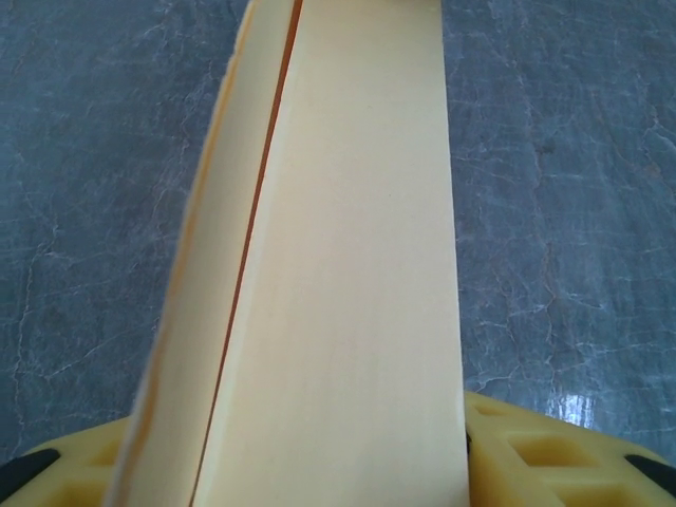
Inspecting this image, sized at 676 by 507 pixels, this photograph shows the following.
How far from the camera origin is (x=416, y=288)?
8.0cm

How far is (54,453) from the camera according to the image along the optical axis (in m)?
0.063

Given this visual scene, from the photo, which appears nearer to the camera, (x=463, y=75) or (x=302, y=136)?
(x=302, y=136)

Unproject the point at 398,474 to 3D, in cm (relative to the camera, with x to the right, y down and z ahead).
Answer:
(1.0, 3.4, 6.4)

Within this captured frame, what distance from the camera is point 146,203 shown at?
0.198 meters

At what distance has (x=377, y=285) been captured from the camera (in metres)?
0.079

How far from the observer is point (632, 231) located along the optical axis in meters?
0.219

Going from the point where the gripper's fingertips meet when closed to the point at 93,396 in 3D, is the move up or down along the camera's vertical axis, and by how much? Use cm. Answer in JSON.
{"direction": "down", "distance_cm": 1.9}

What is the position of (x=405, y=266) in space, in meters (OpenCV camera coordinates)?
(0.014, 0.002, 0.082)

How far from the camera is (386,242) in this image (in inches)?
3.32

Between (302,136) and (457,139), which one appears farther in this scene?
(457,139)

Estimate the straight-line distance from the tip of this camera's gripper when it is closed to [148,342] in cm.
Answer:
10.7

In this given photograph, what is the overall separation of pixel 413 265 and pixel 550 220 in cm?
16.8

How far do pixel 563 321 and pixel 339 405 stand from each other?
6.37 inches

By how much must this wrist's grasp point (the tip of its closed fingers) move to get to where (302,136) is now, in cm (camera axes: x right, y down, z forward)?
(-0.8, -6.2, 0.2)

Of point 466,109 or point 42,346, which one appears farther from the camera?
point 466,109

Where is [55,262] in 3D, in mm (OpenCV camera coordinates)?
(-121, 3, 180)

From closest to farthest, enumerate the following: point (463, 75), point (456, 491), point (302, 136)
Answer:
point (456, 491) < point (302, 136) < point (463, 75)

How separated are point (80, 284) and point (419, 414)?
6.45 inches

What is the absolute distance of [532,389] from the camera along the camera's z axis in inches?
6.90

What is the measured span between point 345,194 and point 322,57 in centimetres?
4.3

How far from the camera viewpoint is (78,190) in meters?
0.198

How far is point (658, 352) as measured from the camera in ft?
0.617

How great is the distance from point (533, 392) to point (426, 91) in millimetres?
137

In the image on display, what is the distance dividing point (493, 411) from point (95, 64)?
0.269 m

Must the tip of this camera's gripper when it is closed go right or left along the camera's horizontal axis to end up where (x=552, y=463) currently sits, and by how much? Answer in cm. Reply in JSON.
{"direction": "right", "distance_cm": 3.7}

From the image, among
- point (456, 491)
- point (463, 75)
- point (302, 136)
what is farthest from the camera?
point (463, 75)
